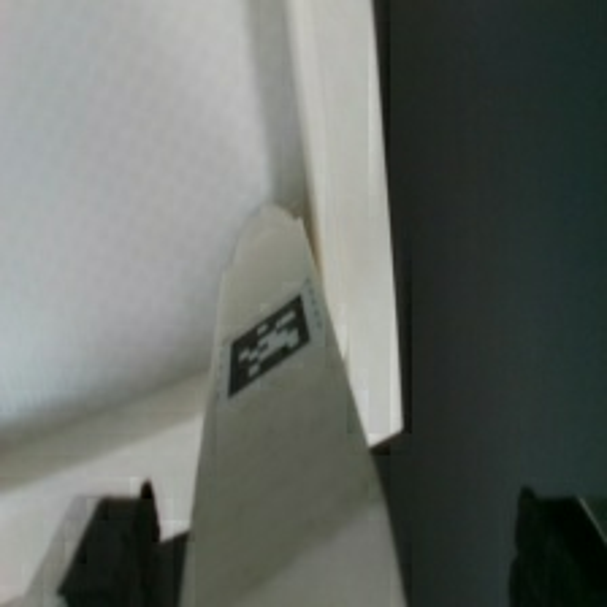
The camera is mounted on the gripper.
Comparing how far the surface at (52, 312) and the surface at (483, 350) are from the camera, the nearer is the surface at (52, 312).
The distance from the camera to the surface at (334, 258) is 162 millimetres.
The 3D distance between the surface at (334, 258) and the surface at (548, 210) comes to 112 millimetres.
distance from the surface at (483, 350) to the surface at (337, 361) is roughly 150 millimetres
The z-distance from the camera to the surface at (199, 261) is 182 millimetres.
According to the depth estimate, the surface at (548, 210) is 203 millimetres from the camera.
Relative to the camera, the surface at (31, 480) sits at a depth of 162 millimetres.
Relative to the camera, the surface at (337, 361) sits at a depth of 85 millimetres.
